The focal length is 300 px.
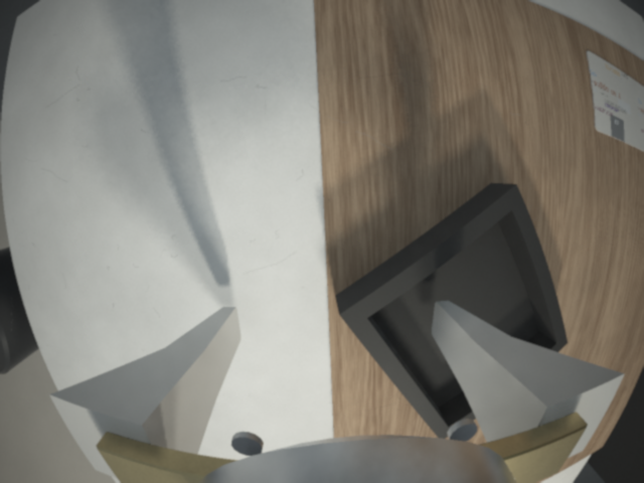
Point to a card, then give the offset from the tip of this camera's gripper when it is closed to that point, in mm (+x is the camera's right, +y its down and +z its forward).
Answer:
[617, 103], offset (189, -126, -7)

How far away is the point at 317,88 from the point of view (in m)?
0.115

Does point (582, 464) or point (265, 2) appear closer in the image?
point (265, 2)

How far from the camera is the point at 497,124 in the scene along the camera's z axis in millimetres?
119

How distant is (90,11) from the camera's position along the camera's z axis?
0.319 feet

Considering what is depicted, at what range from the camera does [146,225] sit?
0.404ft

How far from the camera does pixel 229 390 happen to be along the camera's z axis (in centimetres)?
14.1

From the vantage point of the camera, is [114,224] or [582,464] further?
[582,464]

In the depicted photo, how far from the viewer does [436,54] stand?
0.367ft

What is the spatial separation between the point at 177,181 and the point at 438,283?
12.5 centimetres

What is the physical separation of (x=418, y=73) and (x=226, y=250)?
0.114 metres

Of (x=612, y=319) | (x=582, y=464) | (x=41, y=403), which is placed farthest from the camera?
(x=41, y=403)

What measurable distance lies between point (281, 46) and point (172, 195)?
8.1 centimetres

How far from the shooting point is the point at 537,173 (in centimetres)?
12.4

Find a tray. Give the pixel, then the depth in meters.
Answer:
(472, 282), 0.130 meters

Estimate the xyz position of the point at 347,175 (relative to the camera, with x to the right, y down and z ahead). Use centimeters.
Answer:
(1.1, -2.7, 12.2)

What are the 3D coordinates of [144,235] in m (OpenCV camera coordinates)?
(-0.083, -0.003, 0.124)

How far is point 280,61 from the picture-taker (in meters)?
0.112

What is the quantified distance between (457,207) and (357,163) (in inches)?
1.95
